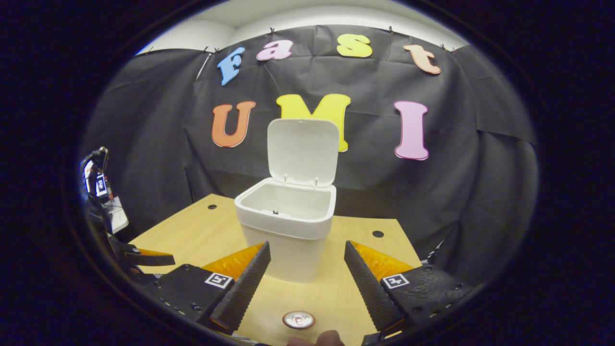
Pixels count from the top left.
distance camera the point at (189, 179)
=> approx. 87.8 centimetres
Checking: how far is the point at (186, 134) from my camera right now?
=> approx. 77.1 centimetres
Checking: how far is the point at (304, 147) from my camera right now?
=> approx. 38.4 centimetres
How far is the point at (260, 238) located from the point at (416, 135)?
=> approx. 69.8 centimetres
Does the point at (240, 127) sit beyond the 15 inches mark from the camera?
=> yes
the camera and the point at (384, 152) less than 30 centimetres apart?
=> no
